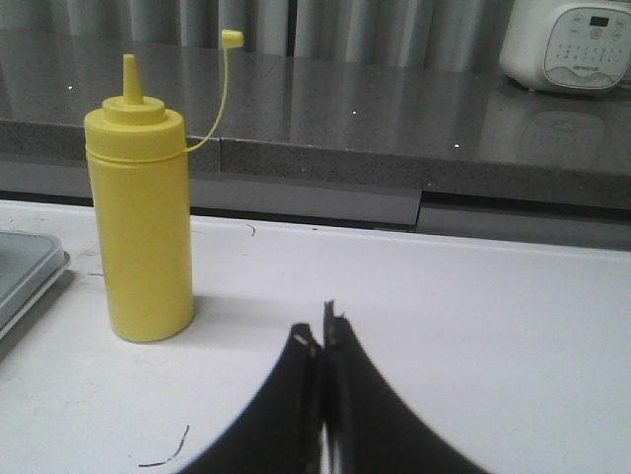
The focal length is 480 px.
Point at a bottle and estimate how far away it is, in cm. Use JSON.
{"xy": [136, 153], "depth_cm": 29.7}
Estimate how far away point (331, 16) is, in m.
1.05
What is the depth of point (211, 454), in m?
0.07
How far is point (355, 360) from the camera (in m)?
0.09
